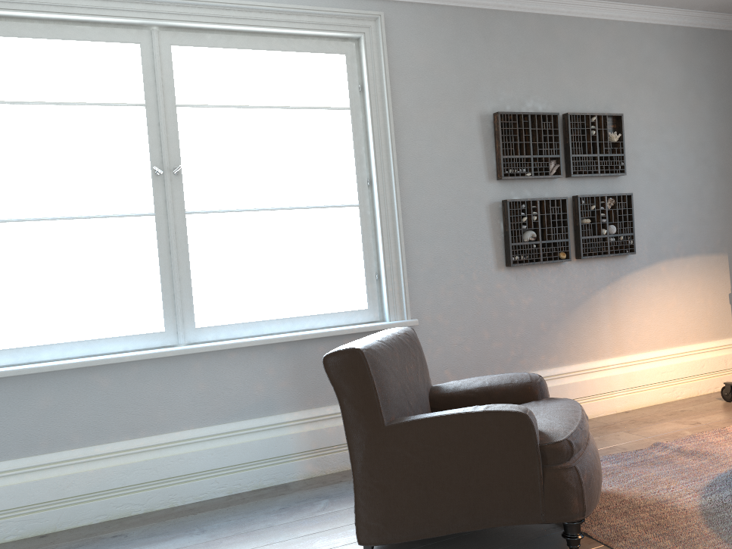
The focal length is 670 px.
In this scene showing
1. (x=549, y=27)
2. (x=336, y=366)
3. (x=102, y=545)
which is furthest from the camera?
(x=549, y=27)

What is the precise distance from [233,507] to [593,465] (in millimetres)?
1718

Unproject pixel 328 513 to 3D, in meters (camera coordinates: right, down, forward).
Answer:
(-0.17, 1.08, 3.03)

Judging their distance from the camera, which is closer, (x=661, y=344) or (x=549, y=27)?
(x=549, y=27)

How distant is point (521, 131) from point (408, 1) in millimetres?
1047

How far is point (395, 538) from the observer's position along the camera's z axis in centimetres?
246

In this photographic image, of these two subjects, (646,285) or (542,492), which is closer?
(542,492)

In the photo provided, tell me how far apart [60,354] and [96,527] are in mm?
826

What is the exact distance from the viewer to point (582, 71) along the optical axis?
447 centimetres

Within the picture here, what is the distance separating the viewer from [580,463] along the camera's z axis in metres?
2.34

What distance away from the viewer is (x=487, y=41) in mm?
4191

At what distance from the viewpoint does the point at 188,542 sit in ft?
9.31

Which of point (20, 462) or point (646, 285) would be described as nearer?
point (20, 462)

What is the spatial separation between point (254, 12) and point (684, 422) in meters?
3.44

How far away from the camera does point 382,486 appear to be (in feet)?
8.06

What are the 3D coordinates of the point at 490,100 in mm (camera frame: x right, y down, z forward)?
(776, -1088, 4183)

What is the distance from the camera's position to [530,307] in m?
4.24

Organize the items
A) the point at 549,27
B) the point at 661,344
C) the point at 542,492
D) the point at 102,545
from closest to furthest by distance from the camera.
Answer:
the point at 542,492 → the point at 102,545 → the point at 549,27 → the point at 661,344

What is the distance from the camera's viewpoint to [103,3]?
10.8 feet

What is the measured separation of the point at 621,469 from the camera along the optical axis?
315 cm

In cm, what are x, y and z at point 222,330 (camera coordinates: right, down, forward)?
(-75, 29, 353)

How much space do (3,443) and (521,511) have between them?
7.63 feet

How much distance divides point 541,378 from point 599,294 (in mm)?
1714
